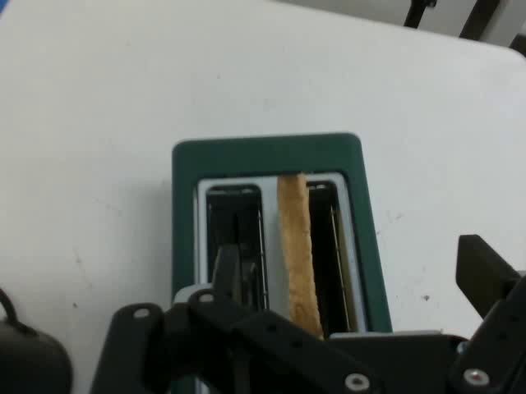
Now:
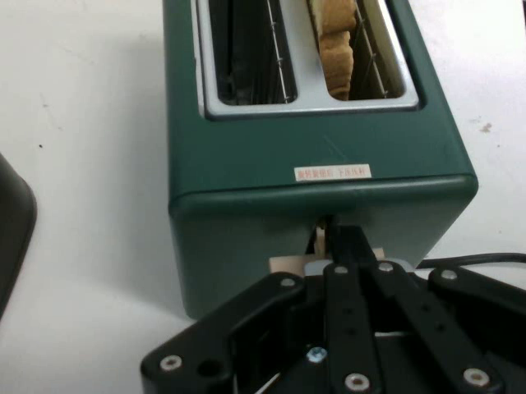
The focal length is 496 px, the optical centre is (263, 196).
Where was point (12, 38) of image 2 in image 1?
[49, 187]
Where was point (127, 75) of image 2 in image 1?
[150, 225]
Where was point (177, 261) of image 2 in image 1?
out of view
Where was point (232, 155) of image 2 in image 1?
out of view
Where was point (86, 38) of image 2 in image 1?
[114, 184]
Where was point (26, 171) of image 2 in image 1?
[63, 331]
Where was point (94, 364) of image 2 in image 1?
out of view
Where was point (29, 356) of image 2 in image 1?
out of view
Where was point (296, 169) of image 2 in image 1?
out of view
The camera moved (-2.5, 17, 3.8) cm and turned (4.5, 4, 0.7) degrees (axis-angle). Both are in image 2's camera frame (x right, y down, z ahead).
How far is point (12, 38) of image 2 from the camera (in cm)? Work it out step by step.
Match in image 1: (49, 187)
Lens distortion: small
Without the rotation = (49, 187) rotated by (-4.5, -4, -0.7) degrees = (6, 229)
Shift in y = 229 − 38 = 191 px
Pixels from centre = 229 − 196 = 33 px
Depth = (focal length × move down − pixels from centre × move ahead) / shift = (496 × 17 − 33 × 3.8) / 191 = (8432 − 125.4) / 191 = 8306.6 / 191 = 43.5 cm
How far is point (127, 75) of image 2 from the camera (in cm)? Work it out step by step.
Match in image 1: (150, 225)
Lens distortion: small
Without the rotation = (150, 225) rotated by (-4.5, -4, -0.7) degrees = (112, 267)
Shift in y = 267 − 75 = 192 px
Pixels from centre = 267 − 196 = 71 px
Depth = (focal length × move down − pixels from centre × move ahead) / shift = (496 × 17 − 71 × 3.8) / 192 = (8432 − 269.8) / 192 = 8162.2 / 192 = 42.5 cm
